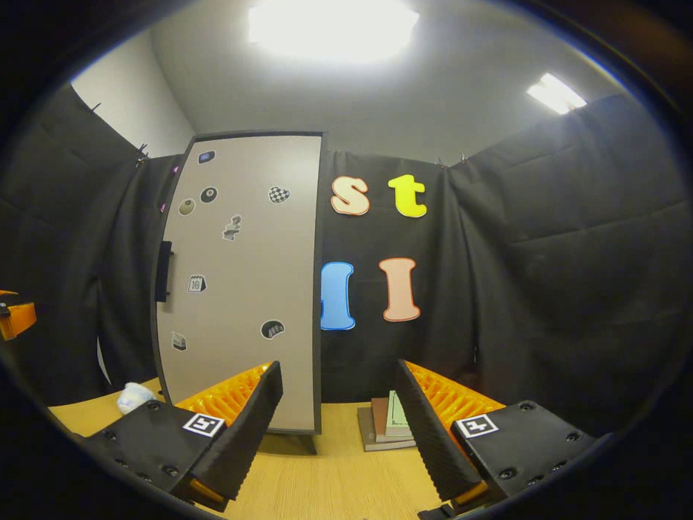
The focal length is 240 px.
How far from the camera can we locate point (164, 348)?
0.378 m

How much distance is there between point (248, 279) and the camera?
443 millimetres

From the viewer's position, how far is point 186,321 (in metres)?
0.403

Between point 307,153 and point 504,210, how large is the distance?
790 millimetres

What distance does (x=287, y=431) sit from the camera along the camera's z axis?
15.00 inches

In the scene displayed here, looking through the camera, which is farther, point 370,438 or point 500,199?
point 500,199

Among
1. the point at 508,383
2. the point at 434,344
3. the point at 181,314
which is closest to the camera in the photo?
the point at 181,314

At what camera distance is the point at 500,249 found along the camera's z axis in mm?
799

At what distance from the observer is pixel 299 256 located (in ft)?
1.525

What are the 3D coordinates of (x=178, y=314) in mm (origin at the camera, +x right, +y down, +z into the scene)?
(-359, 131, 403)

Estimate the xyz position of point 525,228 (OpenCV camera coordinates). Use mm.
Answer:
(676, -141, 699)

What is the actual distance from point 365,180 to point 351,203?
0.174 metres

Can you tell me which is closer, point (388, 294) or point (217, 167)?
point (217, 167)

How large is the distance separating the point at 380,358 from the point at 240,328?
0.751 m

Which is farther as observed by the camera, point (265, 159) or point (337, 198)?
point (337, 198)

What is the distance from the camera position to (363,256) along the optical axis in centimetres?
104.1

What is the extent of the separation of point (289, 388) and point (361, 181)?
3.409ft

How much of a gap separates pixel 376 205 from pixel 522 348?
93.8cm

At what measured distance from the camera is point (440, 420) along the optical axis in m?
0.073

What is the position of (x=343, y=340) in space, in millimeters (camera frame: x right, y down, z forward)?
(-12, 394, 976)

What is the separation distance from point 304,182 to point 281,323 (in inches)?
13.60

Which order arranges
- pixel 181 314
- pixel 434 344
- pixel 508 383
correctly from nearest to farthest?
pixel 181 314 < pixel 508 383 < pixel 434 344

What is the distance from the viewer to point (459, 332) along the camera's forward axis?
852mm
